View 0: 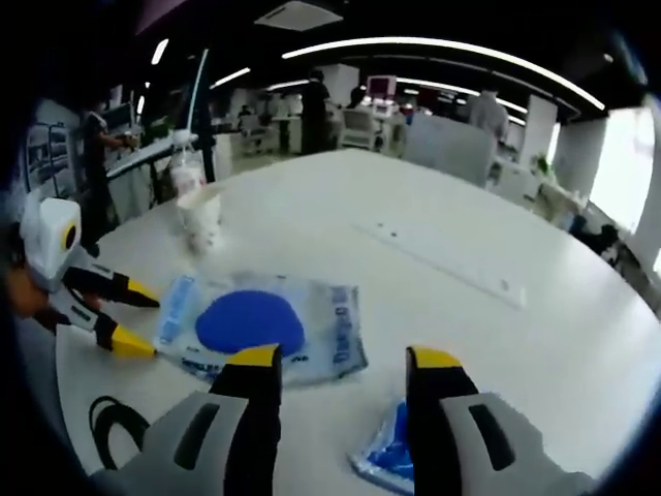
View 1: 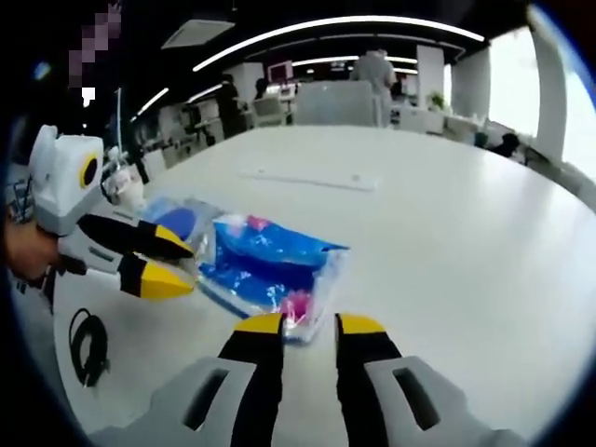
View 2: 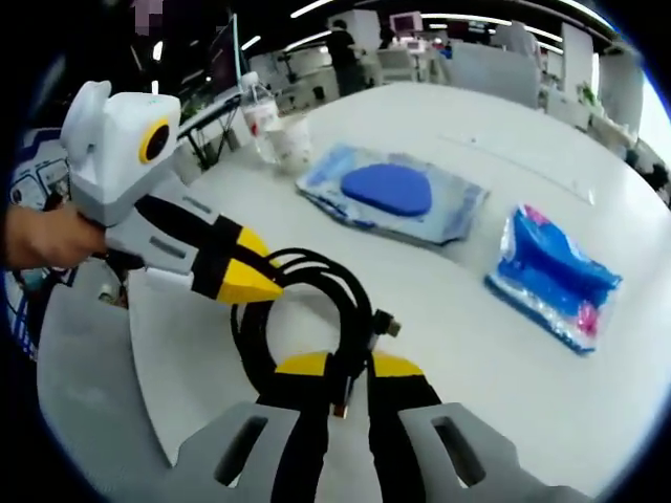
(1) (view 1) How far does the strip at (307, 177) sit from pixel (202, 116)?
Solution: 565.9 cm.
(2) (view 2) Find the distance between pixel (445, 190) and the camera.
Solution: 21.3 cm.
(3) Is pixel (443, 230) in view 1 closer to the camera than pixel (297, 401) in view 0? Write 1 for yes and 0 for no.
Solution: 0
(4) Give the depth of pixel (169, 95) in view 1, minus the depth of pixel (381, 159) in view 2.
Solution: 331.0 cm.
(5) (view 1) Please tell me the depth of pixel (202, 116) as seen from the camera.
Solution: 425.3 cm.
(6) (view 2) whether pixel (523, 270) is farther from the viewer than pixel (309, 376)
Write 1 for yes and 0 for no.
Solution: 1
